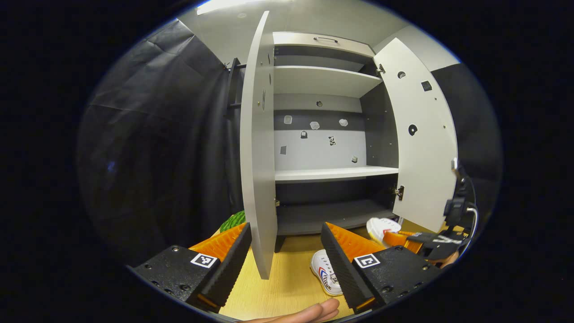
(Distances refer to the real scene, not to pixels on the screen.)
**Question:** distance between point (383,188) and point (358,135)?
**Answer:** 31.6 cm

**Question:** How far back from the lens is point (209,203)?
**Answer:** 72.4 cm

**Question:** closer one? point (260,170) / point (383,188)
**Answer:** point (260,170)

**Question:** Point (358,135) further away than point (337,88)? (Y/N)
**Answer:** Y

